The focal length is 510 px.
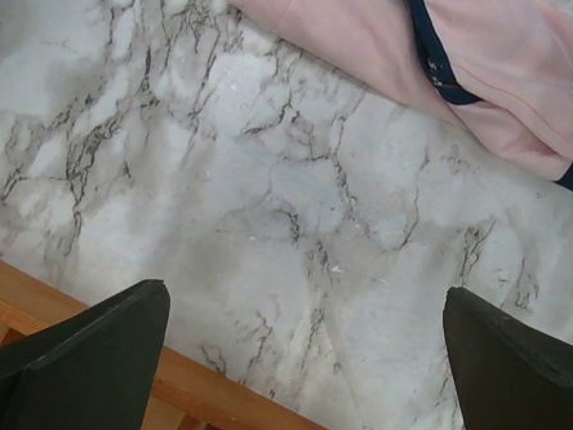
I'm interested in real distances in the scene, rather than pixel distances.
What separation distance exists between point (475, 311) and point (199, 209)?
0.162 m

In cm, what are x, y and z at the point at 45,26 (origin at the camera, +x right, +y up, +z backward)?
(-11.0, 8.6, -24.1)

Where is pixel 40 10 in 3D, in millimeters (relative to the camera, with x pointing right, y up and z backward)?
(-112, 93, -241)

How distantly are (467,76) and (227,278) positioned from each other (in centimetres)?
15.4

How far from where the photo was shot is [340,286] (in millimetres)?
259

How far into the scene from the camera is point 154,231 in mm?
248

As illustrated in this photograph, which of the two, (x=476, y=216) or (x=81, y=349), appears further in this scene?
(x=476, y=216)

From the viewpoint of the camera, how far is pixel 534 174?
0.896ft

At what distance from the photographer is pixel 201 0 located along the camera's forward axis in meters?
0.250

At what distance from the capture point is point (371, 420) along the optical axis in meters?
0.262

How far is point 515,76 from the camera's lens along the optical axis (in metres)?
0.248

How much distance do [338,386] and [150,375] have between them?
0.145 meters

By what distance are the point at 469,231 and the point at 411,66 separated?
9.3 cm

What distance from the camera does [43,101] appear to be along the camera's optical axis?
0.241 metres

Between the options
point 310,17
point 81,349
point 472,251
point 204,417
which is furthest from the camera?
point 472,251

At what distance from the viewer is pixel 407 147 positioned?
0.263 meters

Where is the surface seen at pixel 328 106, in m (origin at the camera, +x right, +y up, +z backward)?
(0.022, 0.055, -0.258)

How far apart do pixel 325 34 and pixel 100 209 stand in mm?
136

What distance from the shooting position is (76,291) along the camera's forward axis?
0.798 feet

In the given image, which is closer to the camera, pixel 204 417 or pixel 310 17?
pixel 204 417

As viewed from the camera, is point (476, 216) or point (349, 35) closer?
point (349, 35)

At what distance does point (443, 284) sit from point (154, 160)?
6.36 inches

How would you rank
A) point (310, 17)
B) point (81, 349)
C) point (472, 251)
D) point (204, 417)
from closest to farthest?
point (81, 349) → point (204, 417) → point (310, 17) → point (472, 251)
